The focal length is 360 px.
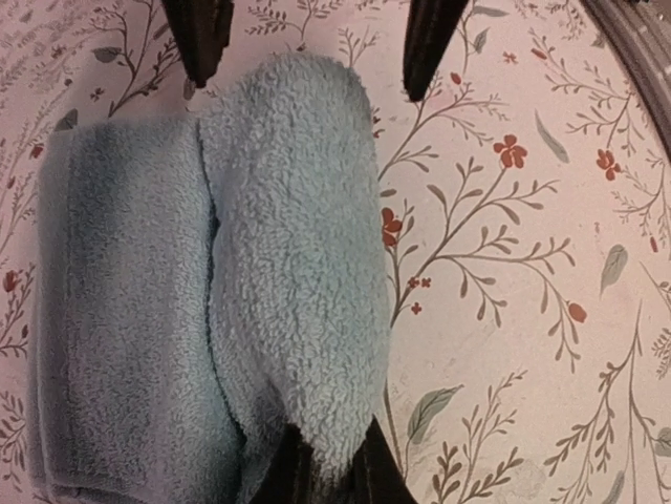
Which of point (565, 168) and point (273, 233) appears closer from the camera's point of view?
point (273, 233)

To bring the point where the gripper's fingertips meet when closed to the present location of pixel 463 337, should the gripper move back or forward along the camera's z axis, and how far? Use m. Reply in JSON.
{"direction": "forward", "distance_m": 0.030}

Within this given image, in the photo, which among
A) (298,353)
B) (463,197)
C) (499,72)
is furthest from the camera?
(499,72)

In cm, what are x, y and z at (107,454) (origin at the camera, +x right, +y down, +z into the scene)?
(-8.4, 7.7, 9.9)

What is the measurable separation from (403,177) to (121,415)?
143 millimetres

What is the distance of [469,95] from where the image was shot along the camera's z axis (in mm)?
158

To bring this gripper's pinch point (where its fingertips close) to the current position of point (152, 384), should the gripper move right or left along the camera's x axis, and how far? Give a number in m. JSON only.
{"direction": "left", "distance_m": 0.061}

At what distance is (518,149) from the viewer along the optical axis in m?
0.15

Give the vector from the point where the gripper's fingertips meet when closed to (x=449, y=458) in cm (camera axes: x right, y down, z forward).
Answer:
(4.2, 2.5, 1.6)

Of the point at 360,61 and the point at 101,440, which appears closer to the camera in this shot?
the point at 101,440

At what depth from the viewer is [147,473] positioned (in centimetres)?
9.6

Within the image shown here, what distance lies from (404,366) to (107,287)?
0.11m

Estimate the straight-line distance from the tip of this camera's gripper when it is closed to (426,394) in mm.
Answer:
41

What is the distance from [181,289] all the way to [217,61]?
0.08m

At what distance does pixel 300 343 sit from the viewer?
7.8 centimetres

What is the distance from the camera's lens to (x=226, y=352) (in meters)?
0.09

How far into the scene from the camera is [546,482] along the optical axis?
104mm

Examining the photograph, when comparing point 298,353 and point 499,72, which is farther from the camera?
point 499,72

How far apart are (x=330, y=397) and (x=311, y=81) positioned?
0.09 m

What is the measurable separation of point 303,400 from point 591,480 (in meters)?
0.14

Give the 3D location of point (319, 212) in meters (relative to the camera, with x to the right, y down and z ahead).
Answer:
(-0.003, -0.008, 0.088)

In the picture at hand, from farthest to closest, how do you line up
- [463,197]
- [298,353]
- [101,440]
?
[463,197]
[101,440]
[298,353]

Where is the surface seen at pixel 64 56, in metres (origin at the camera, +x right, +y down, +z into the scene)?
(-0.192, -0.136, 0.180)

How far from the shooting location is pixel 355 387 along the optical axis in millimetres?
76

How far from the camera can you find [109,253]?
12.0 centimetres

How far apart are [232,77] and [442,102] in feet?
0.35

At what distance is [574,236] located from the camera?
5.32 inches
